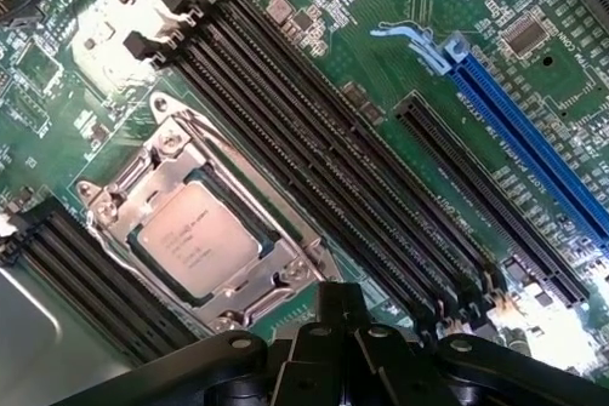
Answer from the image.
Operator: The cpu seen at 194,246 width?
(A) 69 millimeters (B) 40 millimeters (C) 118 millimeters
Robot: (B) 40 millimeters
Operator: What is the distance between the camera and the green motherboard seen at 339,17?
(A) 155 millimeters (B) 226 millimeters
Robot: (A) 155 millimeters
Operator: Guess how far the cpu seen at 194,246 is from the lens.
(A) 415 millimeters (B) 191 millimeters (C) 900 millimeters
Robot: (B) 191 millimeters
